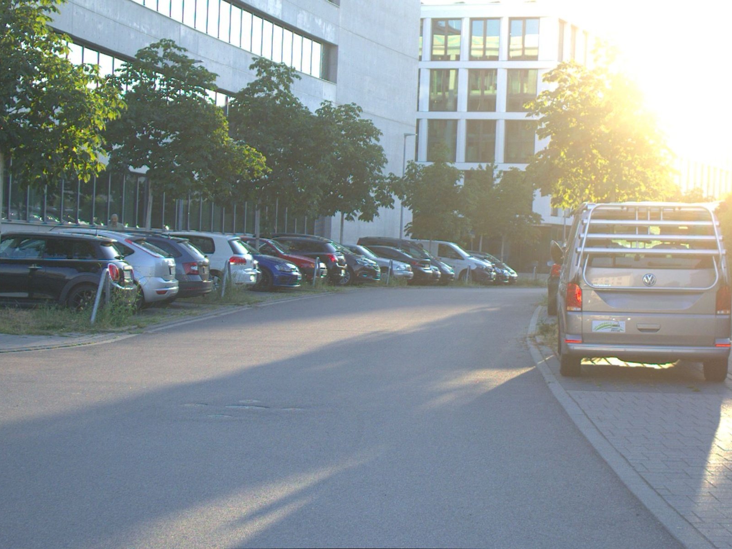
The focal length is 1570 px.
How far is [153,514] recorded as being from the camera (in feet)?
28.7

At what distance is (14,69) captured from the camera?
967 inches

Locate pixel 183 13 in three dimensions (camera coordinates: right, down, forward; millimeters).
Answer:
(-6160, -8707, 52664)

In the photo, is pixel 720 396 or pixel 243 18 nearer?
pixel 720 396

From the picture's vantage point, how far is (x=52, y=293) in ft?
84.6

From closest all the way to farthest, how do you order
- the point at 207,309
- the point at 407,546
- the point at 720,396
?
the point at 407,546 → the point at 720,396 → the point at 207,309

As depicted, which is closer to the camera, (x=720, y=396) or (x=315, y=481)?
(x=315, y=481)

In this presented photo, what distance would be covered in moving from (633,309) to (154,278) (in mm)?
13332

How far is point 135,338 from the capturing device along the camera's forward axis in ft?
75.5

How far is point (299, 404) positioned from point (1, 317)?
424 inches

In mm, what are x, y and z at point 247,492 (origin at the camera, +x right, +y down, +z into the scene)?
(-734, 1334, 9679)

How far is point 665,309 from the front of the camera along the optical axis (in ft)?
55.0

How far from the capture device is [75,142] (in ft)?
79.5

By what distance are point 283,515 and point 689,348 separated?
28.9ft

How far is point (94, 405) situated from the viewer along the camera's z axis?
14.2 meters

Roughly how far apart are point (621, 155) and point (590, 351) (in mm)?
5944

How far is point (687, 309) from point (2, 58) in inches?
487

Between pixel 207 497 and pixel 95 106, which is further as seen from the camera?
pixel 95 106

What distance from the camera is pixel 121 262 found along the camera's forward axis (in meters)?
26.0

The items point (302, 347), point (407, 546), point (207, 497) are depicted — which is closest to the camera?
point (407, 546)

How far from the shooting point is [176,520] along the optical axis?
28.2ft

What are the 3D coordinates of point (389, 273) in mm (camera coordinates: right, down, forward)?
(752, -26, 51154)

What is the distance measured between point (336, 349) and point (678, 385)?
5.88 metres
